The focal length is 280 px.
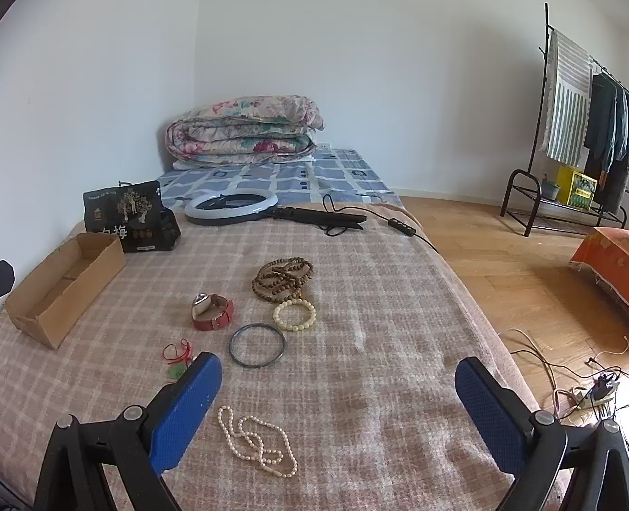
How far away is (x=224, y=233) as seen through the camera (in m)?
0.609

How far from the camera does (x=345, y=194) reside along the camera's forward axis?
872 millimetres

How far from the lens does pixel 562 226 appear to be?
5.362ft

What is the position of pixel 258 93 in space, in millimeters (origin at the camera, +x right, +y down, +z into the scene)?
(-356, -999, 1512)

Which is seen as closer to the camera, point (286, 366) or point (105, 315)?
point (286, 366)

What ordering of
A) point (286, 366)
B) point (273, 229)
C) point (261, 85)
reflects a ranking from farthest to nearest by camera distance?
point (261, 85) > point (273, 229) > point (286, 366)

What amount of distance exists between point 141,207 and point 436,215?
5.190ft

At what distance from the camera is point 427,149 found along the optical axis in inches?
67.45

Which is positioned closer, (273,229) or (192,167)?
(273,229)

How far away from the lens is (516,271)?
110.0cm

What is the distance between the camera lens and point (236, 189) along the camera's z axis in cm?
84.0

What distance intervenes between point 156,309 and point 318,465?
0.325 m

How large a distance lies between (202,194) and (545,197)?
199.0 cm

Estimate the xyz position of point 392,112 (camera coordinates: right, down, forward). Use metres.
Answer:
(0.477, -0.919, 1.593)

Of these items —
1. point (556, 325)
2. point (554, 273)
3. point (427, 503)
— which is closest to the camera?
point (427, 503)

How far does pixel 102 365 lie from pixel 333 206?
0.636 meters

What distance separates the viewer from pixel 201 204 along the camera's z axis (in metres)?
0.754

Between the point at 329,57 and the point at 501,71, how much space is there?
122.9cm

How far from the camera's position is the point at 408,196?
189.1cm

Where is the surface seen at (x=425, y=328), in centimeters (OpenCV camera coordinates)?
(15.3, 10.1, 36.2)

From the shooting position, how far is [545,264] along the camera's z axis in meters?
1.168

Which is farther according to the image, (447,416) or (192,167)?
(192,167)

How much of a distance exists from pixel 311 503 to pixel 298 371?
0.506 feet
